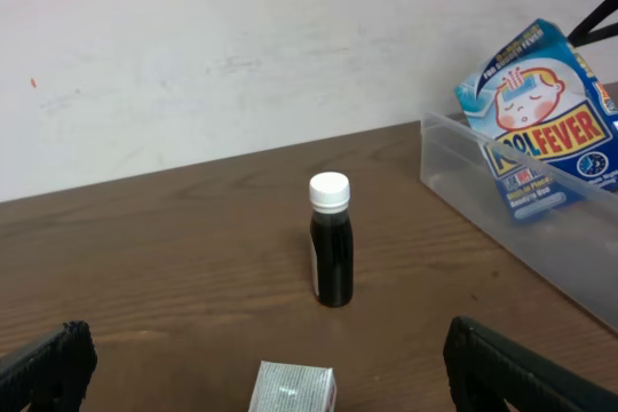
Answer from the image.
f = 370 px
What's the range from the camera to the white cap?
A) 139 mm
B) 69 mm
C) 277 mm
C) 277 mm

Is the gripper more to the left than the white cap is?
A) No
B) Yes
B) Yes

